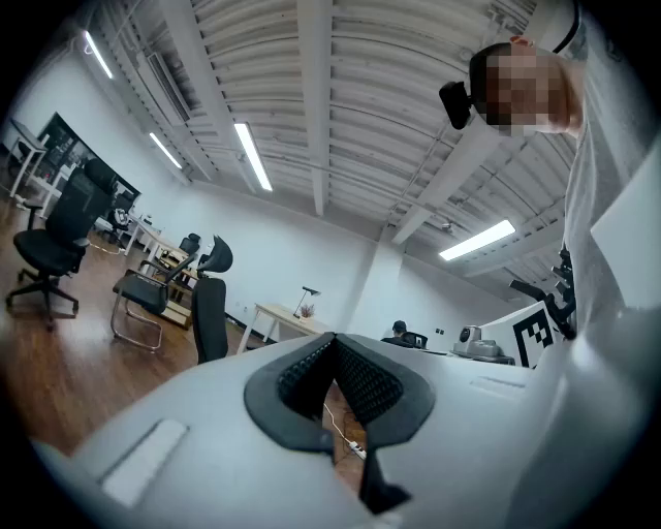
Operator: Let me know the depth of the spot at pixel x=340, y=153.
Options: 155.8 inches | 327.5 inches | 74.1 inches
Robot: 74.1 inches
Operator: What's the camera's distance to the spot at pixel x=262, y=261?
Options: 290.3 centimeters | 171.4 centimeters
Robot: 290.3 centimeters
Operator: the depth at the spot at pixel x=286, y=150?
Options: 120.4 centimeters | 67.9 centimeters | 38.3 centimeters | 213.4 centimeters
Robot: 213.4 centimeters
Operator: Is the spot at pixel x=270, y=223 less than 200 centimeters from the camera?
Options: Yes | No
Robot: No
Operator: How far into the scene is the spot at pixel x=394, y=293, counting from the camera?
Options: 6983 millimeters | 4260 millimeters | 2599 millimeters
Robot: 2599 millimeters
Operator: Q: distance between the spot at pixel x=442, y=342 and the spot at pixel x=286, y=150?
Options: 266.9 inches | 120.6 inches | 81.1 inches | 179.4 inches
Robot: 179.4 inches
